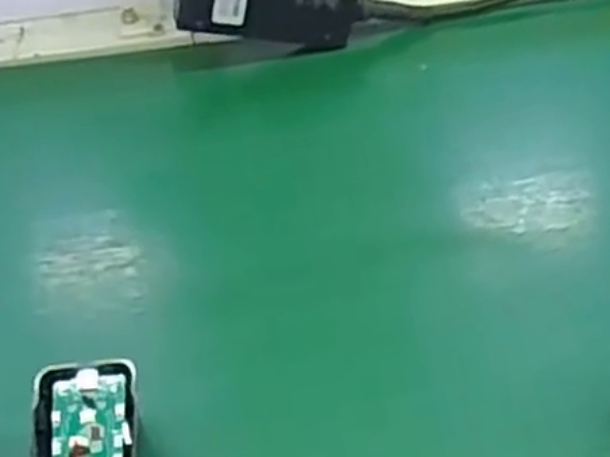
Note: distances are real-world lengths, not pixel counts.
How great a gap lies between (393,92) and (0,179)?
0.881 feet

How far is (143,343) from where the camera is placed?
1.870 ft

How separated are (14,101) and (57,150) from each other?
0.06m

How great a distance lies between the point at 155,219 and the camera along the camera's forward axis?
0.62 meters

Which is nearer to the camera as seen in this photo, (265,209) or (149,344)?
(149,344)

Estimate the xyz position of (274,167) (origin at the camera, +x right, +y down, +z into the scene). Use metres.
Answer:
(-0.020, -0.041, 0.646)

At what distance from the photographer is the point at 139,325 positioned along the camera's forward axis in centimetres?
57.5

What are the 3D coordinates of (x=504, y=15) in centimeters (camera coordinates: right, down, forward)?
(13.9, -14.8, 66.5)

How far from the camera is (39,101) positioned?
665 mm

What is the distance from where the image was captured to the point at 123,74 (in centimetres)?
68.2

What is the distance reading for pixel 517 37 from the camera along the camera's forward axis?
0.67 m

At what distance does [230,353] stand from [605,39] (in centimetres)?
34.7

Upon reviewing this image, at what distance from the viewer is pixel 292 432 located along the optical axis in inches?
22.47

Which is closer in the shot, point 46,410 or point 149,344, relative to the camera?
point 46,410

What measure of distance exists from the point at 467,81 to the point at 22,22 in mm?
325

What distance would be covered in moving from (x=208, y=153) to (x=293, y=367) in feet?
0.51

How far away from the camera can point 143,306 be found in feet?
1.91

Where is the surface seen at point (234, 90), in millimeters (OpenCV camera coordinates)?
(-50, -96, 671)

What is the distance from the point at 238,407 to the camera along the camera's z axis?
1.871 ft

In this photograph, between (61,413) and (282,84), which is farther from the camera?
(282,84)

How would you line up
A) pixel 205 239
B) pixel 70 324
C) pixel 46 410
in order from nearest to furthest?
pixel 46 410, pixel 70 324, pixel 205 239

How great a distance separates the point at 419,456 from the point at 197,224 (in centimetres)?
20.3

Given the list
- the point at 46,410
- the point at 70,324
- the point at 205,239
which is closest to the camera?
the point at 46,410
